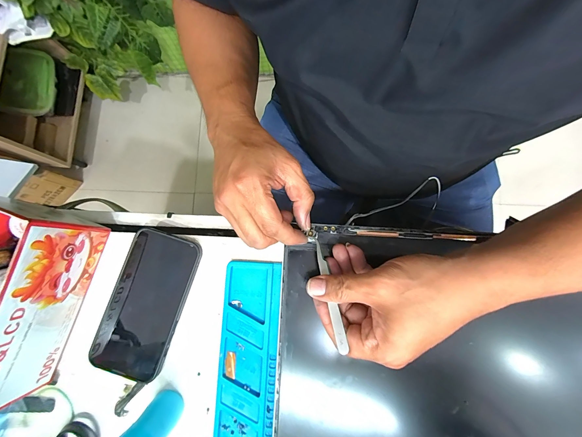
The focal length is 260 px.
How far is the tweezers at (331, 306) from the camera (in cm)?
24.7
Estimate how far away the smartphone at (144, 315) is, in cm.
27.4
